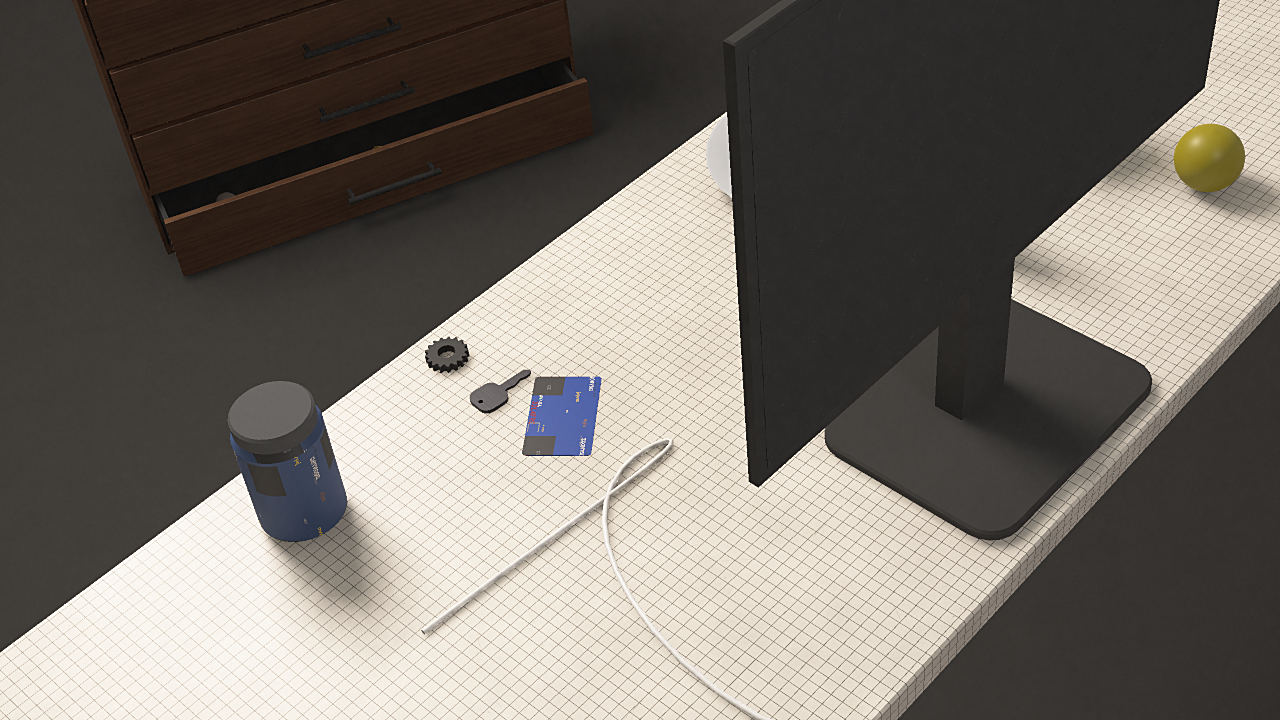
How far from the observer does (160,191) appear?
9.434 feet

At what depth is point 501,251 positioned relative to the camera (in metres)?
2.90

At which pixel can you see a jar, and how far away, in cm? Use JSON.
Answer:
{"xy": [287, 461], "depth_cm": 122.1}

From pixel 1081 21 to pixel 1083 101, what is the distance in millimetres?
74

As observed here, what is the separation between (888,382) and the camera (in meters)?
1.34

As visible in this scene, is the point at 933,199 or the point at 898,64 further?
the point at 933,199

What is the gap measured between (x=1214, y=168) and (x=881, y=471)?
425mm

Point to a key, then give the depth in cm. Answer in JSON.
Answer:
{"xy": [495, 393], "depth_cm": 137.7}

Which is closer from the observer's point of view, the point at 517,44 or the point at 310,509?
the point at 310,509

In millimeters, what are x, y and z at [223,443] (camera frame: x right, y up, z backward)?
(-634, -127, -2632)

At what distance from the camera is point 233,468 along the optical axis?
2.59 m

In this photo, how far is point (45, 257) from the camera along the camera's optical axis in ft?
9.83

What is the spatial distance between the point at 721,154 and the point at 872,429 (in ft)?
1.18

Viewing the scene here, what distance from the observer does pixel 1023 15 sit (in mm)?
1069

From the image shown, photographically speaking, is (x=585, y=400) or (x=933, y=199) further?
(x=585, y=400)

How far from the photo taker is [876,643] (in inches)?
46.34

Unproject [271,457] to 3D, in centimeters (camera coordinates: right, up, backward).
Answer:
(-26.0, -6.9, -121.9)

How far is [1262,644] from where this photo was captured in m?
2.21

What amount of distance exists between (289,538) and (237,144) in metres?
1.73
